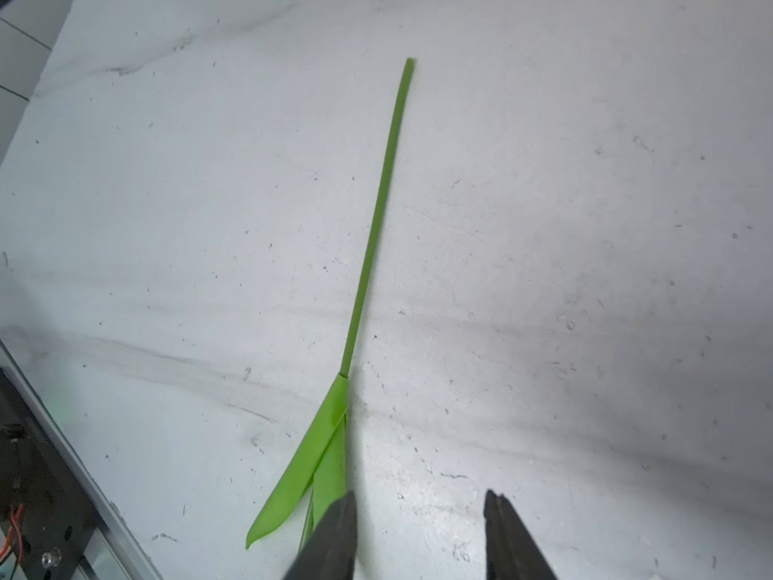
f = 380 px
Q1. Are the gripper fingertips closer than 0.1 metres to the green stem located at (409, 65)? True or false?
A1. false

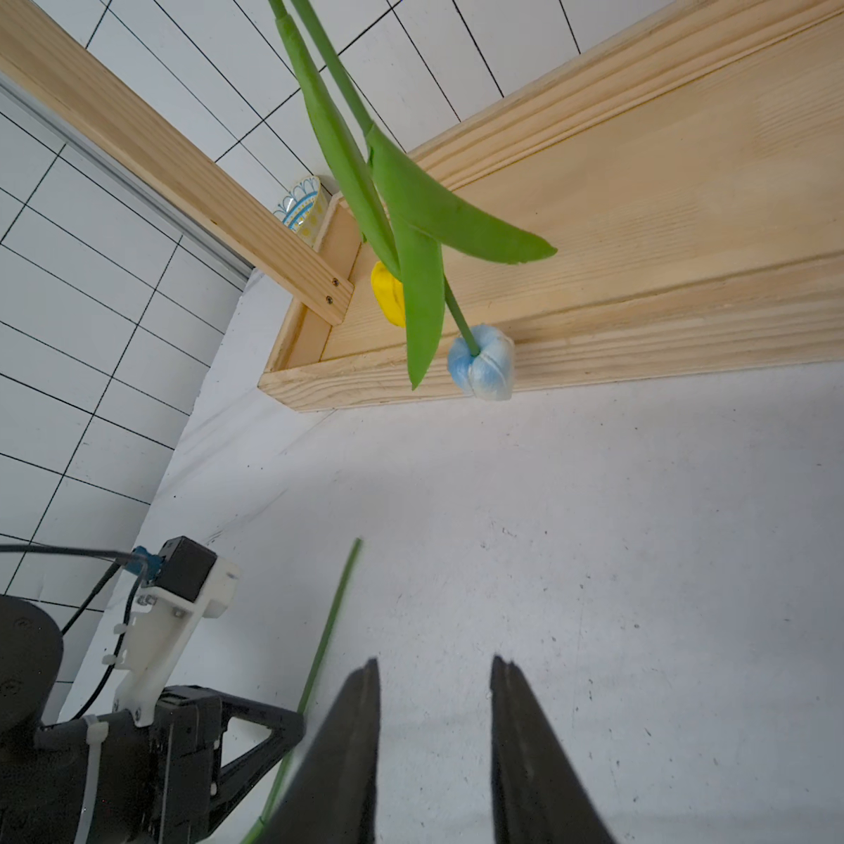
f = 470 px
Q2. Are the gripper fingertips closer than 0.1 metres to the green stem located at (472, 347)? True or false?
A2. false

